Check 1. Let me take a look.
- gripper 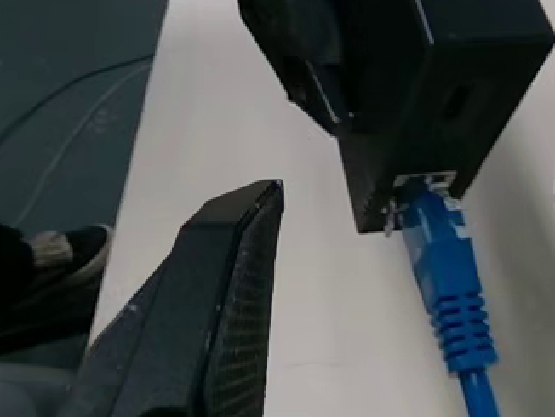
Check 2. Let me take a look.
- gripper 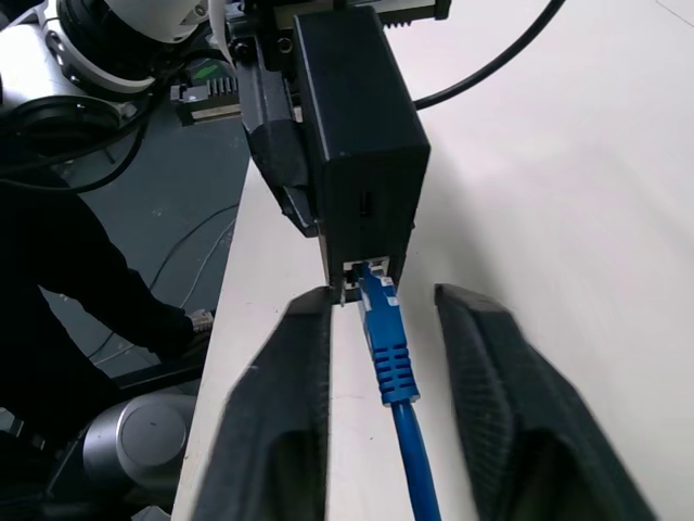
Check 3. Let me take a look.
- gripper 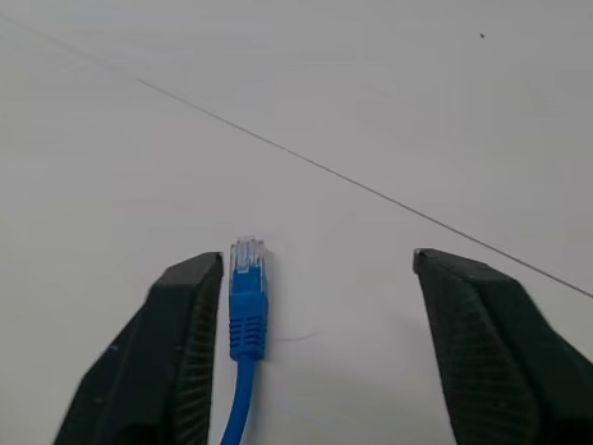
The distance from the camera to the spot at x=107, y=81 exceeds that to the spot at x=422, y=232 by 5.7 centimetres.
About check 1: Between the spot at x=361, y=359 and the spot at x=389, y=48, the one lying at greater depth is the spot at x=361, y=359.
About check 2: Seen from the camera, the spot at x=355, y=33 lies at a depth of 9.6 centimetres.
